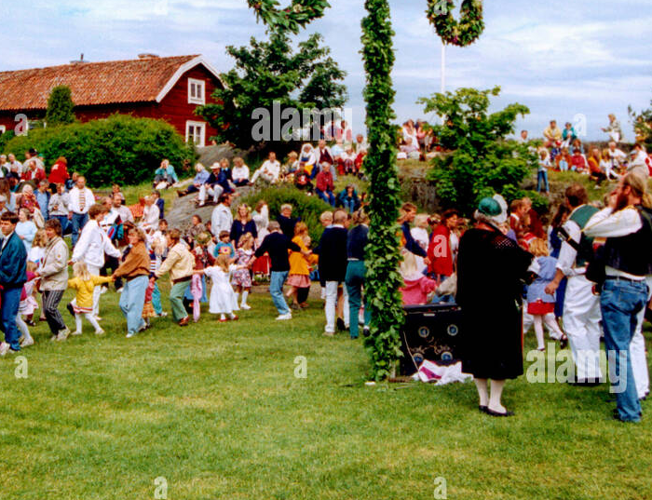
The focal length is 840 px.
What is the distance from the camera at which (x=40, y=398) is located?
9237mm

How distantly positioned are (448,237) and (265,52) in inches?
895

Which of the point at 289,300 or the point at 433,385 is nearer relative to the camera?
the point at 433,385

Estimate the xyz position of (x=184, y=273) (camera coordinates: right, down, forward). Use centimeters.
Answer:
(-246, 40, 1460)

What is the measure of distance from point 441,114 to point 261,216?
7.18 metres

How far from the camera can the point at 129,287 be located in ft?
44.4

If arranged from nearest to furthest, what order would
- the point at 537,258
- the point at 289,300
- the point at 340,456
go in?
the point at 340,456 → the point at 537,258 → the point at 289,300

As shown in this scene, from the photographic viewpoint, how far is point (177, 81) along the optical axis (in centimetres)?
4366

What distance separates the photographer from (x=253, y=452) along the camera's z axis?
7.27 metres

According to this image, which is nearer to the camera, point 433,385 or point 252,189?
point 433,385

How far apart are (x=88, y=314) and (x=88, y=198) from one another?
809 cm

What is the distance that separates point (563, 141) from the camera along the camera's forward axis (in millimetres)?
29162

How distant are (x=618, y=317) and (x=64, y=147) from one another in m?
28.0

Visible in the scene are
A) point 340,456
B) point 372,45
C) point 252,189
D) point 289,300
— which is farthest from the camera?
point 252,189

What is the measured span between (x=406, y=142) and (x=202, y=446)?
71.3ft

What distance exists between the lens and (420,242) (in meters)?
12.3

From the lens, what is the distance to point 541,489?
252 inches

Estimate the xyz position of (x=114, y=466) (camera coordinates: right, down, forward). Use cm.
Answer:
(-174, 176, 701)

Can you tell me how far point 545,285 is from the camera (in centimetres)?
1157

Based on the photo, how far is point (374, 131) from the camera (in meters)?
9.44

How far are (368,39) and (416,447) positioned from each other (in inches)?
178

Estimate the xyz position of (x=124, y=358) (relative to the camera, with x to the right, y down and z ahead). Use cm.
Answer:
(-273, 146, 1142)

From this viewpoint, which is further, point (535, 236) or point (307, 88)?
point (307, 88)
